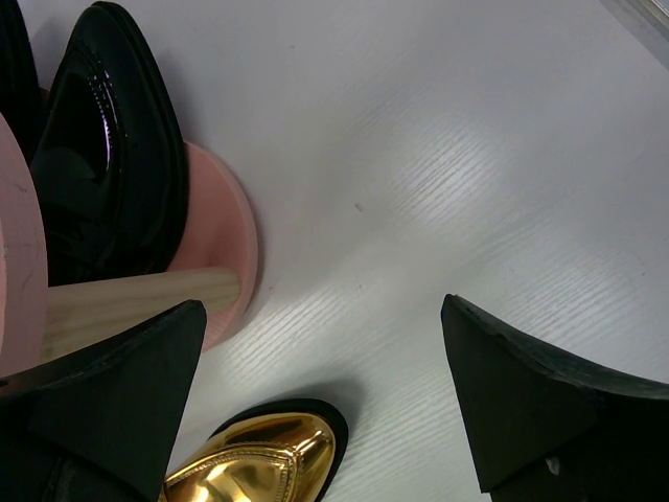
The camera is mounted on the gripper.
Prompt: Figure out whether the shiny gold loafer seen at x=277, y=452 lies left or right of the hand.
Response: left

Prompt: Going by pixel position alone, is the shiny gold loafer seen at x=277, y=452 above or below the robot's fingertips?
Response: below

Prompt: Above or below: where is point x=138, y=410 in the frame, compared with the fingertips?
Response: below

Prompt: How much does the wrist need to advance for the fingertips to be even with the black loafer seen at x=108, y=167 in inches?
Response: 4.8

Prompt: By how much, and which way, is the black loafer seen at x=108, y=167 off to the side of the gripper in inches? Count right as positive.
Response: -5.3

